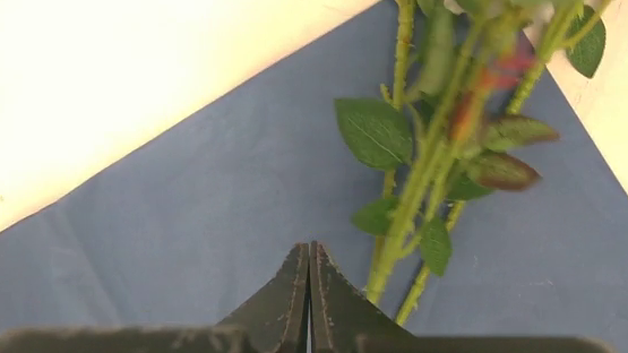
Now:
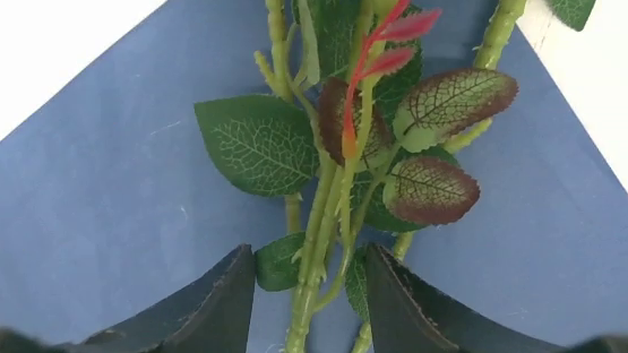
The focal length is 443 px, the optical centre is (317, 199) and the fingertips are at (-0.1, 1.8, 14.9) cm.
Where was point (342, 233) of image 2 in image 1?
[432, 200]
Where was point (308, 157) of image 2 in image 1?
[406, 148]
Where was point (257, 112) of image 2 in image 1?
[376, 113]
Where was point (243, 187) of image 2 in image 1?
[359, 157]
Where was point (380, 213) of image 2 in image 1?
[465, 185]
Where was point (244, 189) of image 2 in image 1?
[359, 159]
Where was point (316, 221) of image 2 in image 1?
[411, 191]
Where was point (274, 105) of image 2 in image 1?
[389, 111]
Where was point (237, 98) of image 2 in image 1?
[364, 101]
